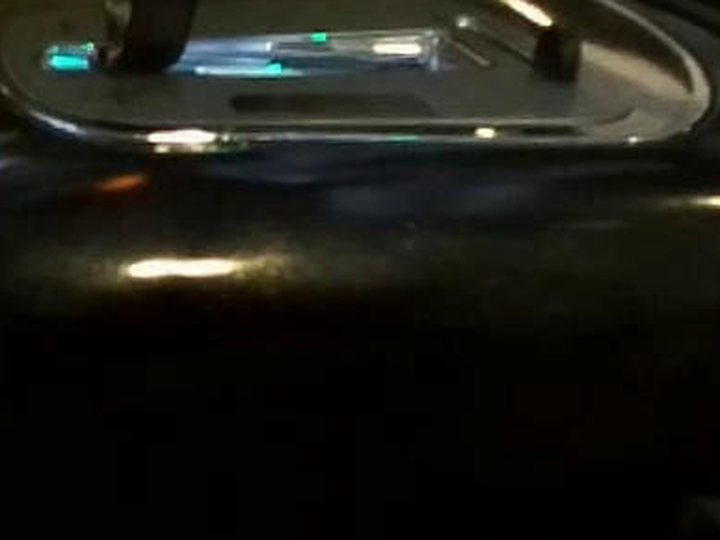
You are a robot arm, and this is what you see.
camera depth of the point at 43,276	0.223 meters.
the toaster at 363,306 to the point at 417,79 straight line	0.066 meters.
the toaster at 363,306 distance to camera	0.236 meters.
the point at 220,228 distance from viewpoint	0.233 meters.
range the point at 220,228 to the point at 164,10	0.060 meters.
